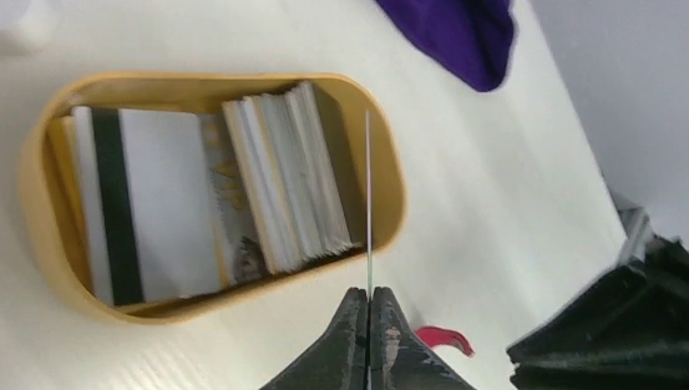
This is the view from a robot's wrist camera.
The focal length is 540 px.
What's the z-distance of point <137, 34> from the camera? 27.5 cm
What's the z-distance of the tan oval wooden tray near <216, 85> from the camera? 25.5 cm
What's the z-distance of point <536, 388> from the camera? 26.5 cm
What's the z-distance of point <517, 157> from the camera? 49.4 cm
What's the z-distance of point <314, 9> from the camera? 35.9 cm
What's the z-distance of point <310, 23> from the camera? 35.4 cm
